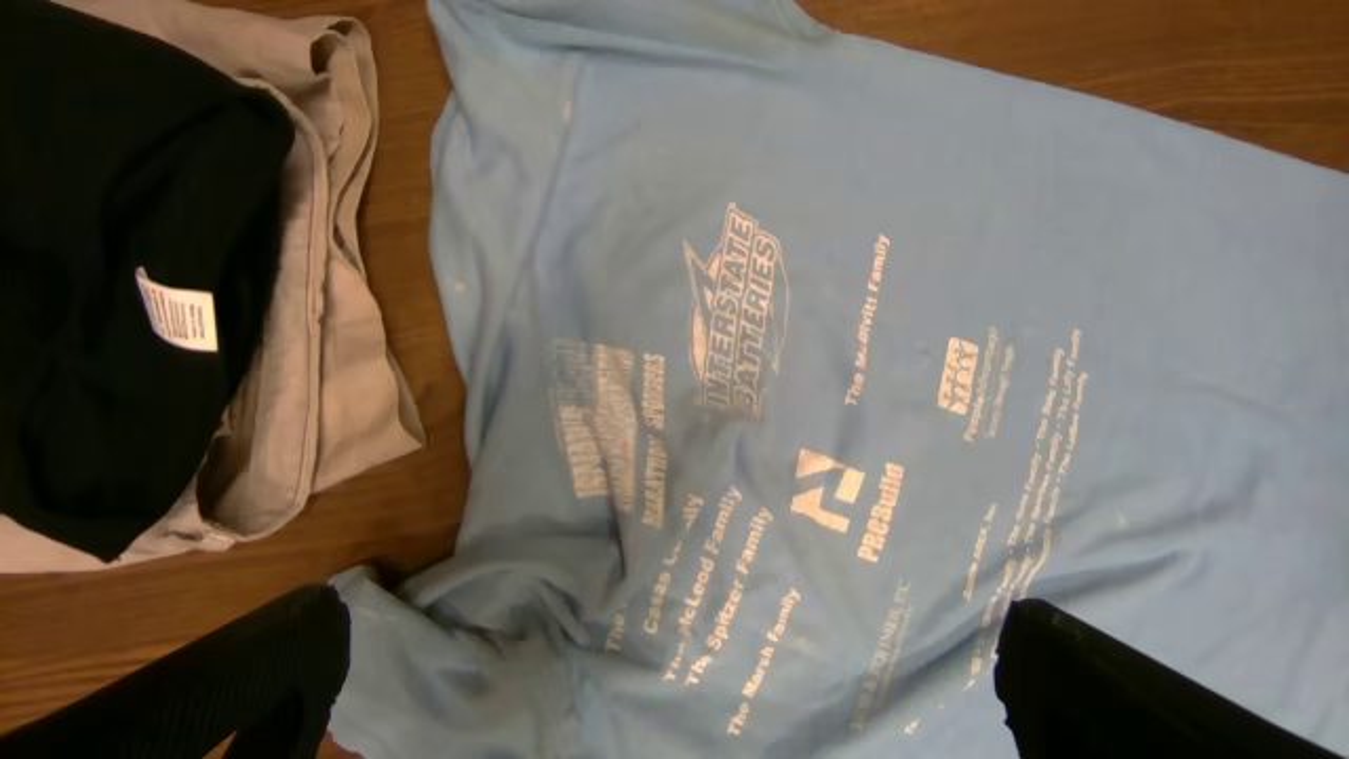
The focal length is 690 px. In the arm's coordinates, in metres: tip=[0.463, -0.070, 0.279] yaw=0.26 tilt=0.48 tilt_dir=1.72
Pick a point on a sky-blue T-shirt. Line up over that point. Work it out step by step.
Sky-blue T-shirt: pixel (896, 313)
Spot straight below the gripper: (646, 453)
Offset right in the picture: about 0.142 m
Offset up in the picture: about 0.081 m
Picture right, in the arm's axes = (cos(yaw), sin(yaw)) = (cos(0.26), sin(0.26)) = (0.966, 0.257)
Picture up, in the arm's axes = (-sin(yaw), cos(yaw)) = (-0.257, 0.966)
Move = offset right * picture right + offset up * picture up = 0.142 * (0.966, 0.257) + 0.081 * (-0.257, 0.966) = (0.116, 0.115) m
Target = tip + move = (0.463, -0.070) + (0.116, 0.115) = (0.579, 0.045) m
Length of the move = sqrt(0.116^2 + 0.115^2) = 0.163 m
Lined up already (within 0.02 m)? 0.163 >= 0.02, so no
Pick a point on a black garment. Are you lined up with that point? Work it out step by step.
Black garment: pixel (142, 140)
Spot straight below the gripper: (646, 453)
Offset right in the picture: about -0.208 m
Offset up in the picture: about 0.132 m
Picture right, in the arm's axes = (cos(yaw), sin(yaw)) = (cos(0.26), sin(0.26)) = (0.966, 0.257)
Picture up, in the arm's axes = (-sin(yaw), cos(yaw)) = (-0.257, 0.966)
Move = offset right * picture right + offset up * picture up = -0.208 * (0.966, 0.257) + 0.132 * (-0.257, 0.966) = (-0.235, 0.074) m
Target = tip + move = (0.463, -0.070) + (-0.235, 0.074) = (0.228, 0.004) m
Length of the move = sqrt((-0.235)^2 + 0.074^2) = 0.246 m
Lined up (within 0.02 m)? 0.246 >= 0.02, so no
